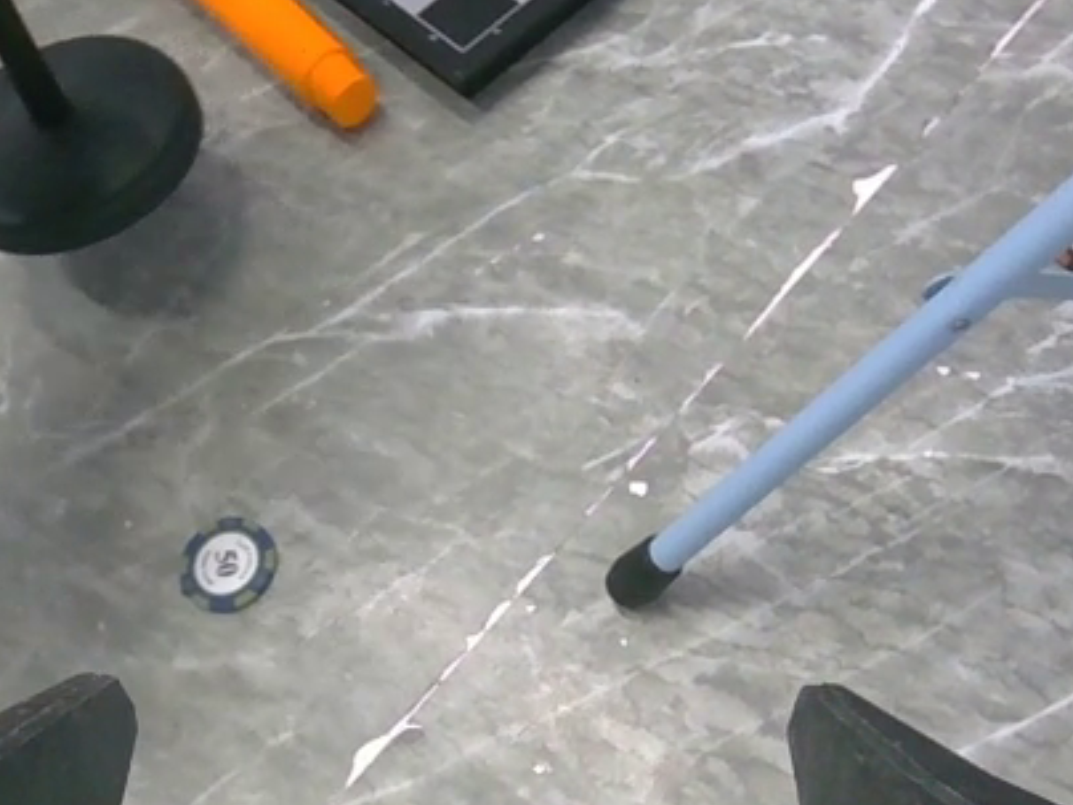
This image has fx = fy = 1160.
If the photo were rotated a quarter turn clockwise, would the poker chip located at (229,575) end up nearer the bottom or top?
top

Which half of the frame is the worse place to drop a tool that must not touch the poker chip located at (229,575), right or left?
left

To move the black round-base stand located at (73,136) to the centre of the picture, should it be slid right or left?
right

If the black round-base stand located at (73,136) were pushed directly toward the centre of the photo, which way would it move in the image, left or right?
right

